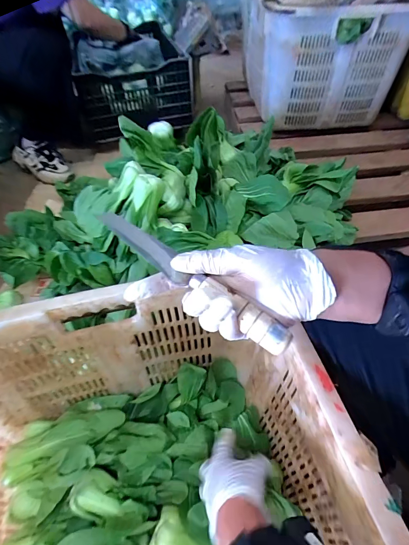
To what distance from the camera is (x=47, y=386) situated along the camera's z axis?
1.645 ft

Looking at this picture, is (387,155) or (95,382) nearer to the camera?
(95,382)

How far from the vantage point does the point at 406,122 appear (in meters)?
1.087

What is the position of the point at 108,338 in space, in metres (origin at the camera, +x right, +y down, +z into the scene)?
(-0.138, 0.096, 0.460)

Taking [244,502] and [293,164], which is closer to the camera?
[244,502]

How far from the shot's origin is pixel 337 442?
29.0cm

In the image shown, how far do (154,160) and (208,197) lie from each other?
5.17 inches

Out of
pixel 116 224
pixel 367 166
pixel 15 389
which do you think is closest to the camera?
pixel 116 224

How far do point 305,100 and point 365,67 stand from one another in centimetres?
18.3

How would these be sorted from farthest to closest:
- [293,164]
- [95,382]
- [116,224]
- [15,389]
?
[293,164] > [95,382] > [15,389] > [116,224]

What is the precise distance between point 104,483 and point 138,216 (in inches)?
16.67

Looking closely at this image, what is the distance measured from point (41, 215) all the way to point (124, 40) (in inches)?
24.44

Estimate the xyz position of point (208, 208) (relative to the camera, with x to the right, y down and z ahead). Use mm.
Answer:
(8, -120, 594)

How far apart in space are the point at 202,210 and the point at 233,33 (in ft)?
6.124

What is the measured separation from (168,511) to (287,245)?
1.494ft

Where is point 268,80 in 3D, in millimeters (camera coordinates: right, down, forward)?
(200, -597, 988)

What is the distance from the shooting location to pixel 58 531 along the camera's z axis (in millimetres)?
441

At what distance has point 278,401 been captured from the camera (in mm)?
446

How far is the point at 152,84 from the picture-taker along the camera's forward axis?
1.024 meters

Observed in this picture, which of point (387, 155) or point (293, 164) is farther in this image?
point (387, 155)

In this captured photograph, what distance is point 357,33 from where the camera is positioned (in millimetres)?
873

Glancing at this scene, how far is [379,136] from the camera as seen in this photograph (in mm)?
1088

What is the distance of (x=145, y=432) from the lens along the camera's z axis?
1.745 ft
